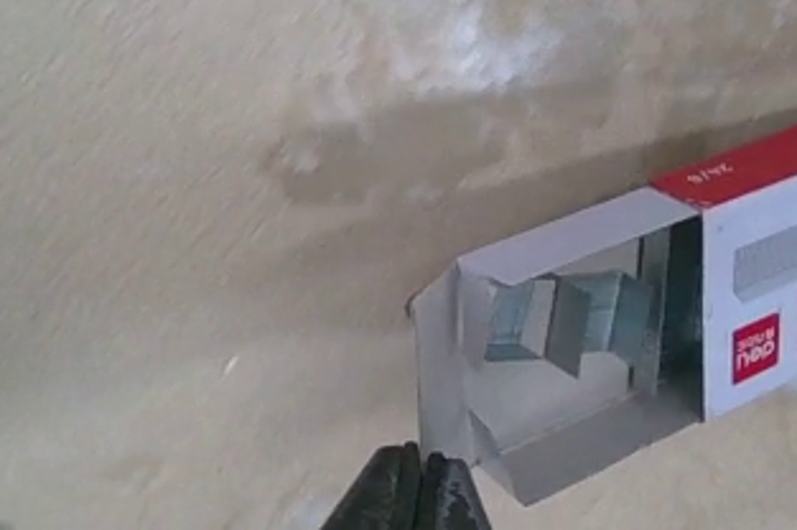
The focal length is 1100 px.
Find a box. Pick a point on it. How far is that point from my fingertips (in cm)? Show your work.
Where the fingertips would meet: pixel (420, 475), depth ≈ 14.8 cm
Box: pixel (655, 309), depth ≈ 16.8 cm
Forward = object depth - fingertip depth = 16.8 - 14.8 = 2.0 cm
Right of the fingertips ≈ 3.5 cm
Down from the fingertips ≈ -2.2 cm
Straight-line distance = √(forward² + right² + down²) = √(2.0² + 3.5² + (-2.2)²) = 4.6 cm
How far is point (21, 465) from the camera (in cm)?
18.0
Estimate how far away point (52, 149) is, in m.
0.161
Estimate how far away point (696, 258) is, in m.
0.162
